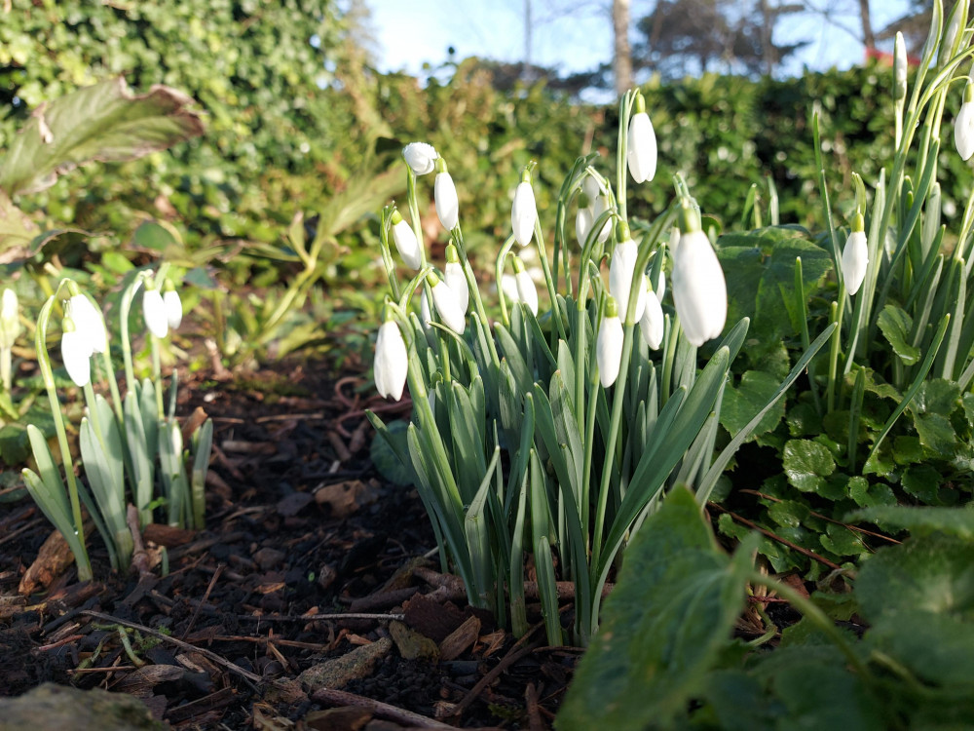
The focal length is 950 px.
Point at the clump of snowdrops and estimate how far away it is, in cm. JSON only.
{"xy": [557, 375], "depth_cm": 27.6}
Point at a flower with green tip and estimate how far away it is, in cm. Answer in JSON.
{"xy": [610, 344], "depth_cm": 24.8}
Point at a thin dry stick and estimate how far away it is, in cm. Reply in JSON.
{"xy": [177, 644], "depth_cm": 31.9}
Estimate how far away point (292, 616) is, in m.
0.336
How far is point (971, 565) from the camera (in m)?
0.213
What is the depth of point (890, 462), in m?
0.339
